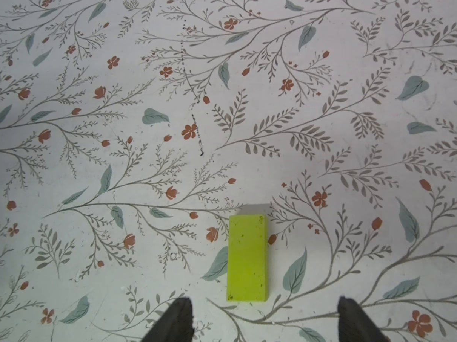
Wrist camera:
The separation between the fingertips and the lime bar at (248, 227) measures 0.11 metres.
